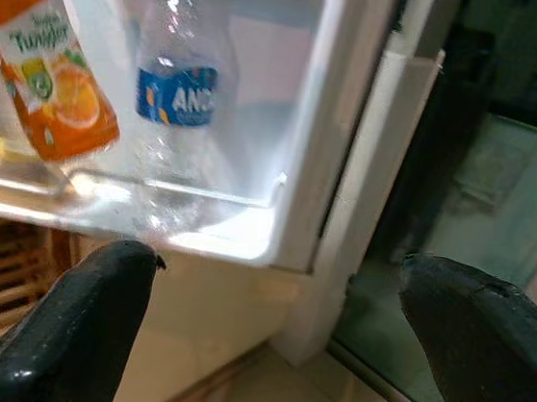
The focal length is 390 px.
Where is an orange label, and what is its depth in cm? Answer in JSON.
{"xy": [55, 85], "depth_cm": 24.4}
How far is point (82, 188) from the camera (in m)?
0.319
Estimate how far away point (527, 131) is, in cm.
92.1
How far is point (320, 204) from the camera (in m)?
0.291
